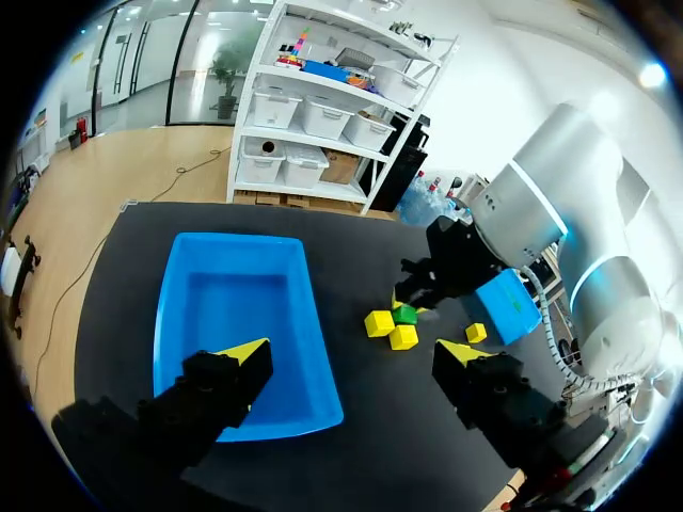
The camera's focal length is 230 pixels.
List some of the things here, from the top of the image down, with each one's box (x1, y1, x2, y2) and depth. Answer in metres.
white storage shelf: [256, 64, 413, 116], 1.039 m
clear plastic bin: [254, 86, 303, 129], 1.026 m
clear plastic bin: [303, 96, 354, 140], 1.163 m
clear plastic bin: [344, 111, 396, 151], 1.308 m
white storage shelf: [241, 112, 388, 162], 1.177 m
clear plastic bin: [238, 138, 285, 183], 1.262 m
clear plastic bin: [283, 143, 330, 189], 1.367 m
cardboard box: [320, 148, 359, 185], 1.623 m
plastic water bottle: [397, 170, 426, 212], 1.915 m
white storage shelf: [235, 172, 367, 204], 1.759 m
cardboard box: [233, 191, 257, 205], 1.419 m
cardboard box: [256, 192, 281, 206], 1.478 m
blue plastic tray: [153, 233, 344, 442], 0.266 m
blue box: [476, 269, 541, 346], 0.414 m
green cube: [392, 304, 417, 325], 0.342 m
yellow cube: [364, 310, 395, 337], 0.313 m
yellow cube: [465, 323, 487, 343], 0.385 m
yellow cube: [390, 324, 418, 350], 0.310 m

